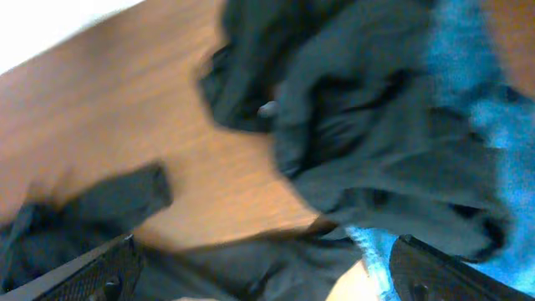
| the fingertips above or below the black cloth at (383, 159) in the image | Below. |
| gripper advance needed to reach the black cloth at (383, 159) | 144 mm. |
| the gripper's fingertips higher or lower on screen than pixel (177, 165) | Lower. |
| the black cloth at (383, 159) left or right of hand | Right. |
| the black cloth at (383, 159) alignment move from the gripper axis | Right: 104 mm, down: 37 mm. |
